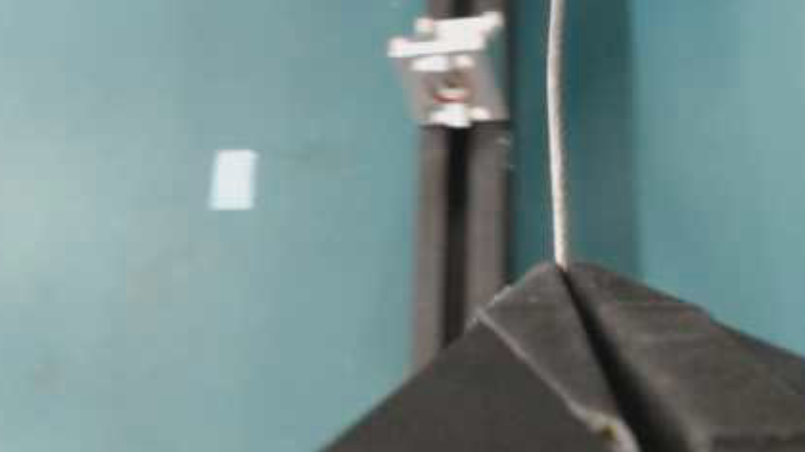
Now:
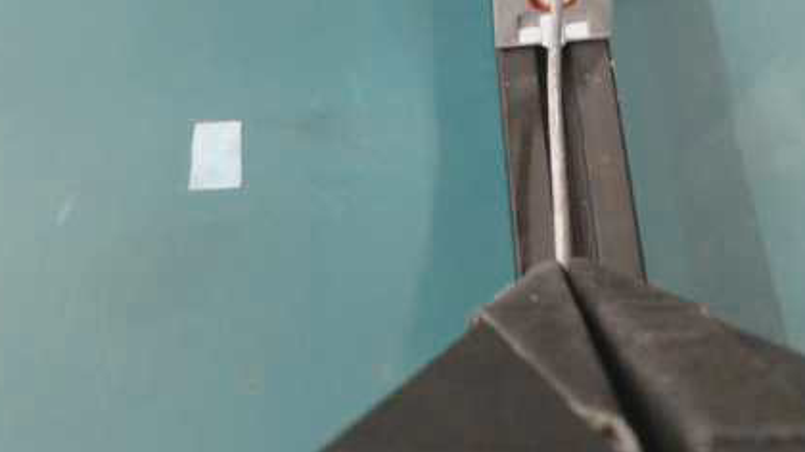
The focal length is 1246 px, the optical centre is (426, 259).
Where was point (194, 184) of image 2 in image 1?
[213, 203]
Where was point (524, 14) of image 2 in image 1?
[429, 105]
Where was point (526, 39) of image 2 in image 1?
[434, 120]
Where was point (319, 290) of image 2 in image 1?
[301, 296]
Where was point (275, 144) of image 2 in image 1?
[278, 172]
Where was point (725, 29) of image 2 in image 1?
[643, 74]
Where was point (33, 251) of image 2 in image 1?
[97, 258]
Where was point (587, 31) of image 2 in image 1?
[485, 114]
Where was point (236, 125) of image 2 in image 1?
[251, 155]
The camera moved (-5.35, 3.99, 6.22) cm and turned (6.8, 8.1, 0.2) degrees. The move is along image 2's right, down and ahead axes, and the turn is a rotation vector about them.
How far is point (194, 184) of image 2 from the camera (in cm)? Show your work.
Same point in image 1: (213, 203)
Lens distortion: small
Corrected for the turn = (213, 203) rotated by (-6.8, -8.1, -0.2) degrees = (25, 353)
Parallax in x = 25 - 194 = -169 px
Pixels from centre = 25 - 426 = -401 px
Depth = (focal length × move right - pixels from centre × move ahead) / parallax = (1246 × (-5.35) - (-401) × 6.22) / (-169) = (-6666.1 - (-2494.22)) / (-169) = -4171.88 / (-169) = 24.7 cm
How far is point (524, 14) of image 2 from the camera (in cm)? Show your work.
Same point in image 1: (429, 105)
Lens distortion: small
Corrected for the turn = (429, 105) rotated by (-6.8, -8.1, -0.2) degrees = (252, 253)
Parallax in x = 252 - 524 = -272 px
Pixels from centre = 252 - 426 = -174 px
Depth = (focal length × move right - pixels from centre × move ahead) / parallax = (1246 × (-5.35) - (-174) × 6.22) / (-272) = (-6666.1 - (-1082.28)) / (-272) = -5583.82 / (-272) = 20.5 cm
